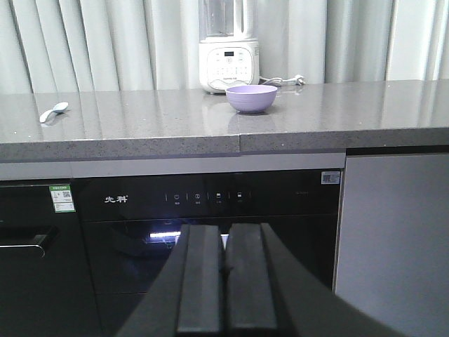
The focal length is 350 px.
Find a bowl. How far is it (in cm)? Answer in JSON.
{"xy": [252, 98], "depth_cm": 84.3}
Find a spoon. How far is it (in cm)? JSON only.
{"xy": [55, 109], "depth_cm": 94.9}
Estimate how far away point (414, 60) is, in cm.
127.9
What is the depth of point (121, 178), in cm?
77.2
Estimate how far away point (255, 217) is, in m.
0.801
